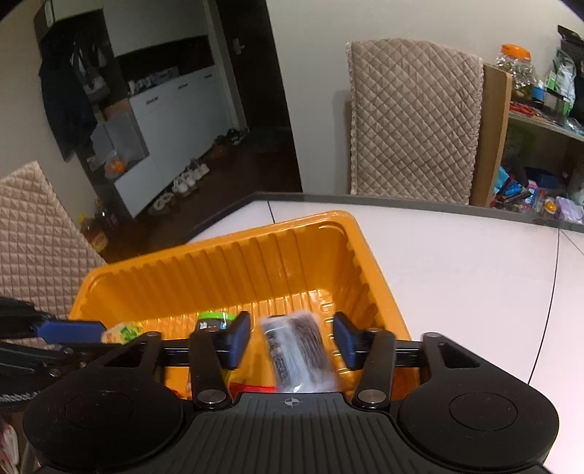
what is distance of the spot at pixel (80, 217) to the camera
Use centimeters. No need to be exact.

163 cm.

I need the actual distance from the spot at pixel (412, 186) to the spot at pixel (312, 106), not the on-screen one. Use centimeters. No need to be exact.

54 cm.

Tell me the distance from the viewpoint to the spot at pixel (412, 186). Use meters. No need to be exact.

0.87 m.

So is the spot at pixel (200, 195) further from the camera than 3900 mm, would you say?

No.

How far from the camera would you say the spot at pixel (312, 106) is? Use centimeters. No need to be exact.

105 cm.

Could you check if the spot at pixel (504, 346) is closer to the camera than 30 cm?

Yes.

